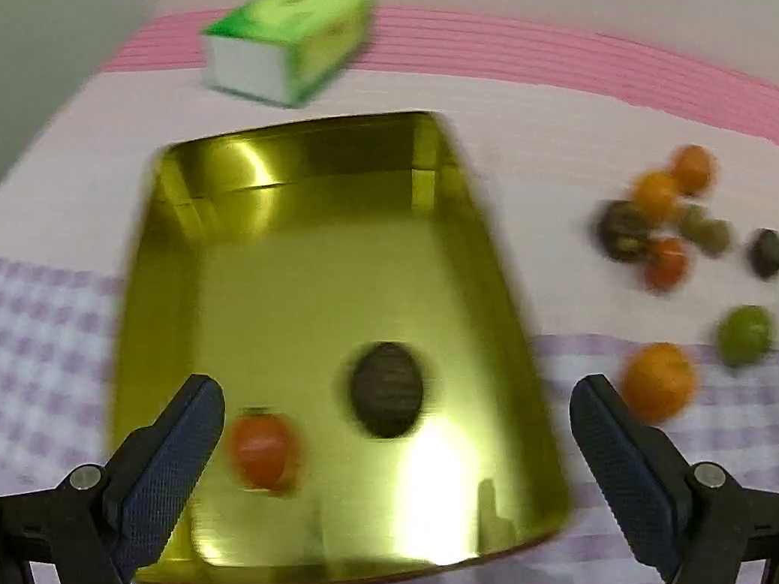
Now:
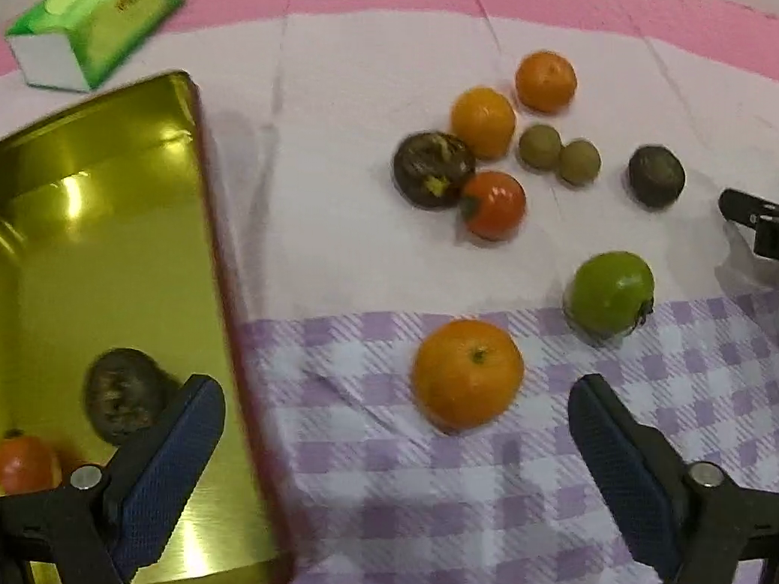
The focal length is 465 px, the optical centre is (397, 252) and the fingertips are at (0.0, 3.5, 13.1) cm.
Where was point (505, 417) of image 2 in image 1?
[677, 420]
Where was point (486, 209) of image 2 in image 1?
[663, 265]
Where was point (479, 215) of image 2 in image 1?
[658, 269]
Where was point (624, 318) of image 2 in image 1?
[753, 356]
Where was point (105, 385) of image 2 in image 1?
[384, 370]
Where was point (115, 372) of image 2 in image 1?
[394, 360]
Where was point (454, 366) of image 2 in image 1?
[660, 373]
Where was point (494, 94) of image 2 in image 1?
[666, 177]
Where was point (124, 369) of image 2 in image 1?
[403, 358]
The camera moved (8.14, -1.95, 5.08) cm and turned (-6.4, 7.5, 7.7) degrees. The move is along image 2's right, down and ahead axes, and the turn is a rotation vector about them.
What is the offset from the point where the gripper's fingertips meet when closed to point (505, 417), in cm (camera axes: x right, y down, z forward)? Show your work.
Match in image 1: (677, 420)
Lens distortion: too large to triangulate
Estimated depth ≈ 17.3 cm
Right of the camera ≈ 4.3 cm
Down from the camera ≈ 6.6 cm
From the fingertips = (right, down, depth) - fingertips = (4.3, 6.6, 17.3) - (0.0, 3.5, 13.1) = (4.3, 3.1, 4.2) cm
Between the fingers? no
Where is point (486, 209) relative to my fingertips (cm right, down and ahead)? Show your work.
Match in image 1: (663, 265)
Lens distortion: too large to triangulate
Estimated depth ≈ 19.9 cm
Right of the camera = (x - centre x) * depth / focal length = (486 - 397) * 19.9 / 465 = 3.8 cm
Down from the camera = (y - centre y) * depth / focal length = (209 - 252) * 19.9 / 465 = -1.8 cm
From the fingertips = (right, down, depth) - fingertips = (3.8, -1.8, 19.9) - (0.0, 3.5, 13.1) = (3.8, -5.3, 6.8) cm
Between the fingers? no
